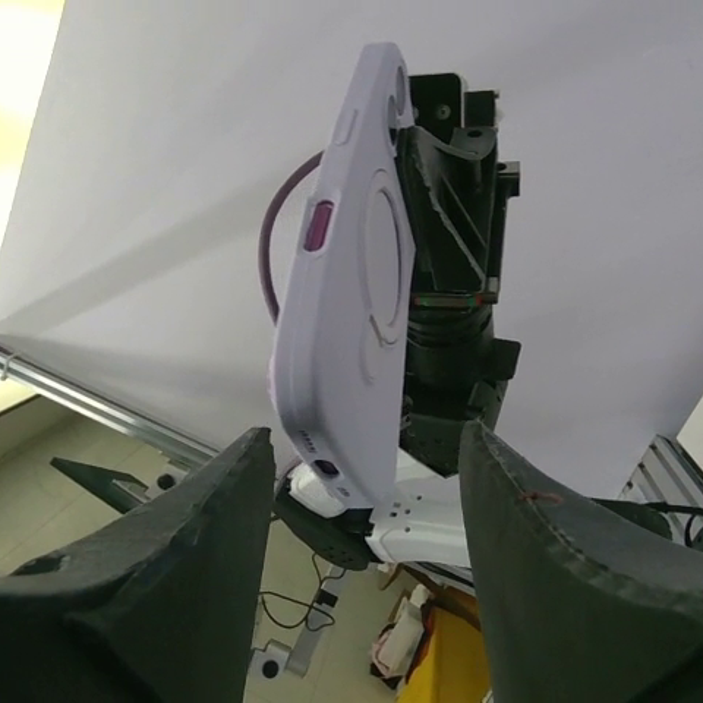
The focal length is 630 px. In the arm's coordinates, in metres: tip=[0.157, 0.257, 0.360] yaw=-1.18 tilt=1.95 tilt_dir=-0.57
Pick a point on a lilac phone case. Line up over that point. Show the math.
Lilac phone case: pixel (346, 293)
Going straight down, the gripper lands at: (369, 432)
Error right in the image: about 0.031 m, ignoring height (the point only appears left of the landing spot because of the viewpoint)
Error up in the image: about 0.012 m
Image right, in the arm's axes = (cos(yaw), sin(yaw)) = (cos(-1.18), sin(-1.18)) = (0.381, -0.925)
Image up, in the arm's axes = (-sin(yaw), cos(yaw)) = (0.925, 0.381)
Move = error right * image right + error up * image up = 0.031 * (0.381, -0.925) + 0.012 * (0.925, 0.381) = (0.023, -0.024) m
New position = tip + move = (0.157, 0.257) + (0.023, -0.024) = (0.180, 0.233) m
Length of the move = sqrt(0.023^2 + (-0.024)^2) = 0.033 m
Lined up already (within 0.02 m)? 0.033 >= 0.02, so no
